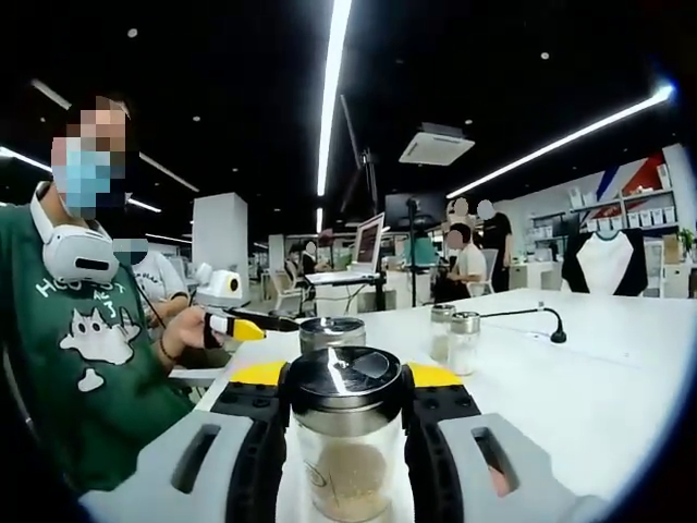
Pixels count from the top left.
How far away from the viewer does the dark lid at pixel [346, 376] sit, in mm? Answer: Looks like 88mm.
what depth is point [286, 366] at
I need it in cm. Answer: Close to 9.7cm.
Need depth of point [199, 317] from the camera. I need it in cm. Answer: It's about 32.2cm away.
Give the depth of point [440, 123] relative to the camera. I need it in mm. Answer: It's 2470mm away.
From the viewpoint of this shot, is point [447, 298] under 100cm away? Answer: No.
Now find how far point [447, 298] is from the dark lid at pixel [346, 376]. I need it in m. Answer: roughly 2.400m
